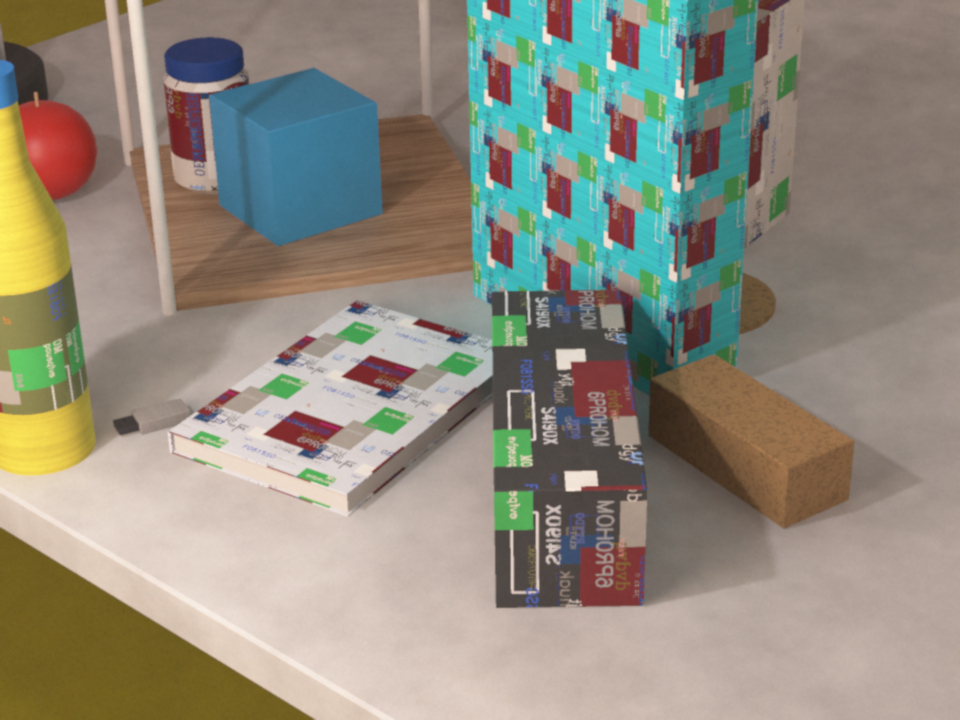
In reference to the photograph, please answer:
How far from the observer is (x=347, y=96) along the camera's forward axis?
1298 mm

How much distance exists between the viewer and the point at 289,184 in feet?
4.18

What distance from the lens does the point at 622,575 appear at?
3.104ft

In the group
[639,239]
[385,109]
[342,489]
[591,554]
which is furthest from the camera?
[385,109]

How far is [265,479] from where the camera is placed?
3.468 feet

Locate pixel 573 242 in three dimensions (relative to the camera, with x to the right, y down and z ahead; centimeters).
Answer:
(5.6, -7.1, 114.3)

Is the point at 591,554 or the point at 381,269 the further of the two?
the point at 381,269

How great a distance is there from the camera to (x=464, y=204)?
134.3 cm

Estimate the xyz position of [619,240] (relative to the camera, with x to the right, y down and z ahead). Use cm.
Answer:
(8.1, -7.0, 110.7)

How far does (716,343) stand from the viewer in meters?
1.12

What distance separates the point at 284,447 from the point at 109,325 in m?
0.22

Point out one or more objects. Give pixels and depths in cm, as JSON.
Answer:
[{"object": "box", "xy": [296, 155], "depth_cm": 126.8}]

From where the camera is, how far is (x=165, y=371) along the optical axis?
1170mm

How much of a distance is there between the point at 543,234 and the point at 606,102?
117mm

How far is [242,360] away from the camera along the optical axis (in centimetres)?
118.0

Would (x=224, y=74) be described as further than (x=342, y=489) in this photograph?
Yes

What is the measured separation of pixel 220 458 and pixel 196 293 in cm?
19.6

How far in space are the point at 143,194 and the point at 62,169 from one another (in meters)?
0.06
